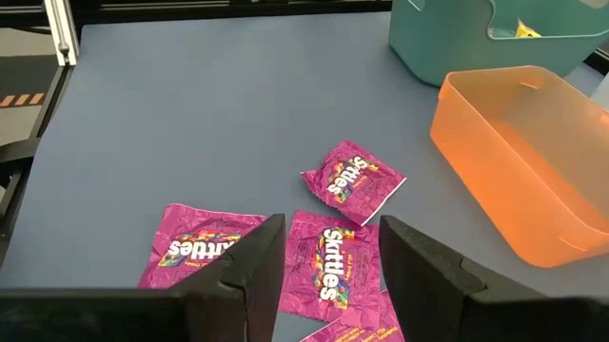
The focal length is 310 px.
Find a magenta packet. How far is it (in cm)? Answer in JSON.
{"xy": [354, 181], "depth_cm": 27.5}
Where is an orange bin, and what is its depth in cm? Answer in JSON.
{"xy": [520, 128], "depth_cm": 34.2}
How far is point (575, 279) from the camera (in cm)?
23.8
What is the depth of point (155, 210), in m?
0.249
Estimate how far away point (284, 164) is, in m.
0.291
